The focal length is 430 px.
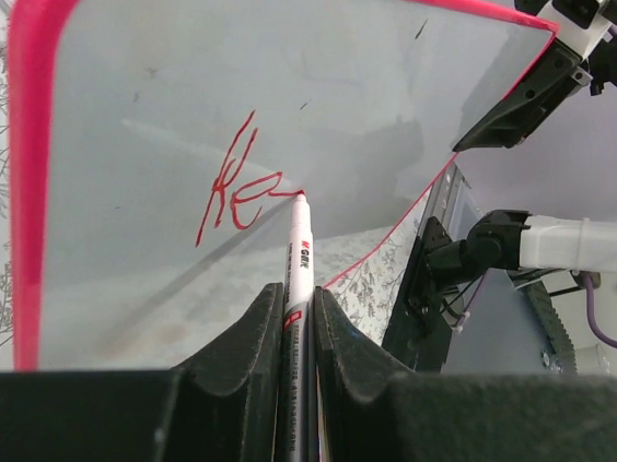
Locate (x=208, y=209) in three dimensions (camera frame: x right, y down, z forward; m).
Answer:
(-0.034, -0.007, 0.146)

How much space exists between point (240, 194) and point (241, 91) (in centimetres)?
5.0

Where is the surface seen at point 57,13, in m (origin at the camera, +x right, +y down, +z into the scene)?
(-0.039, -0.034, 0.067)

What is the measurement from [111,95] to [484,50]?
218mm

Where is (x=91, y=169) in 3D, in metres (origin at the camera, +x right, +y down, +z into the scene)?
(-0.048, -0.013, 0.093)

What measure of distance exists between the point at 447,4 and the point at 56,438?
185mm

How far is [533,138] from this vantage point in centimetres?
76.8

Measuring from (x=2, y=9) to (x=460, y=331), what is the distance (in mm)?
660

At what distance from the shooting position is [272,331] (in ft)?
0.325

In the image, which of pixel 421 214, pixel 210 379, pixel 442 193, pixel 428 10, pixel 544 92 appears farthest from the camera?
pixel 442 193

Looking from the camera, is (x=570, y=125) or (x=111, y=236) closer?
(x=111, y=236)

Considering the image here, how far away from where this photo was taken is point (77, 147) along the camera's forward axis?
0.085 meters

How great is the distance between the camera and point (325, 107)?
15.4 cm

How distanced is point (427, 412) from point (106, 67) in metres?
0.079

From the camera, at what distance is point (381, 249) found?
1.896 feet

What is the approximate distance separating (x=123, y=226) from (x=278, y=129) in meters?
0.057

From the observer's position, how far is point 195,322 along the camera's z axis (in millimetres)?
224

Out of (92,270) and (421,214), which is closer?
(92,270)

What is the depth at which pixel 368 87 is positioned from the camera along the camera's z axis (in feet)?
0.546

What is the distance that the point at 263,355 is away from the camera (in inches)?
3.32

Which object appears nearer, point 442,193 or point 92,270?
point 92,270

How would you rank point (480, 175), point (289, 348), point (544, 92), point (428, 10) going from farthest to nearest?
point (480, 175)
point (544, 92)
point (428, 10)
point (289, 348)

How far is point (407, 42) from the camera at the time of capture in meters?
0.162
